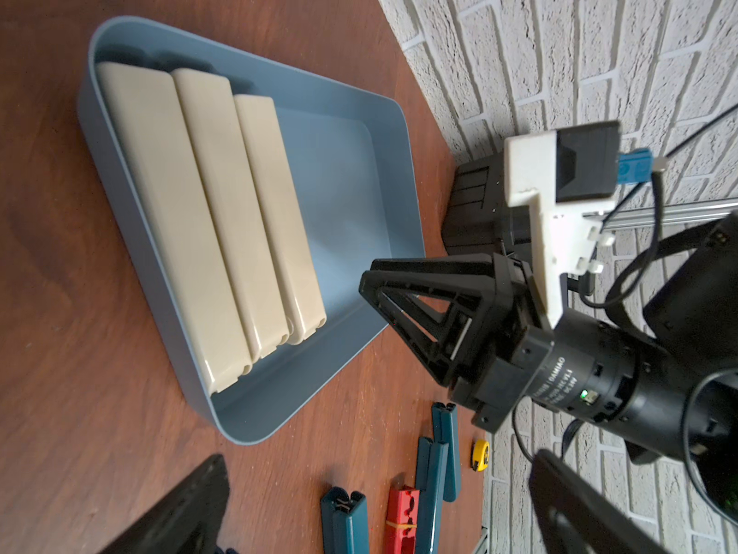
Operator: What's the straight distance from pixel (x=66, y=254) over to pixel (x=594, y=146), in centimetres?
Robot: 23.6 centimetres.
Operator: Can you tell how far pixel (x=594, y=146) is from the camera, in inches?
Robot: 5.2 inches.
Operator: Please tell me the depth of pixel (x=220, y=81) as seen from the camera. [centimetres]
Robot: 16.0 centimetres.
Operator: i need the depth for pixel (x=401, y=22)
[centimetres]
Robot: 43.3 centimetres.
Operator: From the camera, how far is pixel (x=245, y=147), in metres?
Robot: 0.172 metres.
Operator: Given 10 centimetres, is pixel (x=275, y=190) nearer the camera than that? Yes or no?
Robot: No.
